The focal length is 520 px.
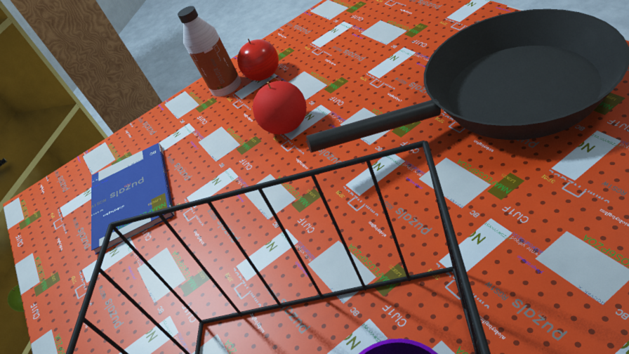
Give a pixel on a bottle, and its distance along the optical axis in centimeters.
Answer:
(208, 53), 85.8 centimeters

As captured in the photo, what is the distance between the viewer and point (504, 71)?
71.2cm

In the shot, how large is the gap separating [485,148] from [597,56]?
0.20 meters

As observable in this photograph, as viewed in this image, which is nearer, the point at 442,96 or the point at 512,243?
the point at 512,243

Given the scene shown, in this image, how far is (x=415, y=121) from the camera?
65.3 centimetres

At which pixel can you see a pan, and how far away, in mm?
(510, 78), 699 mm

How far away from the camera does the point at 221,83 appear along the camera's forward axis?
89.8cm

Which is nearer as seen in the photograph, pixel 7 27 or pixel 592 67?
pixel 592 67

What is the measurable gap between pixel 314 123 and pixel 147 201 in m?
0.27

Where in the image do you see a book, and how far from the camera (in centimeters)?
(129, 195), 78.0 centimeters

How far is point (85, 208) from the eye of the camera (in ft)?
2.66

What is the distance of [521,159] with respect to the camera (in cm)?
60.3

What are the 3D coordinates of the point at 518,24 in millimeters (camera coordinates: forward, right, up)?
(732, 288, 216)

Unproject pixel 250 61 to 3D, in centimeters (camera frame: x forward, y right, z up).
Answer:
(86.3, -10.7, 19.2)

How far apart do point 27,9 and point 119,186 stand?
1376 mm

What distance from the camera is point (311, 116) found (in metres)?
0.79

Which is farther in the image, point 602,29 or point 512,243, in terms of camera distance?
point 602,29

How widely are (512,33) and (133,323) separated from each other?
0.64m

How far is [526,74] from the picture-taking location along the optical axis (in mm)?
694

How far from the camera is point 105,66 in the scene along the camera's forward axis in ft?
6.73
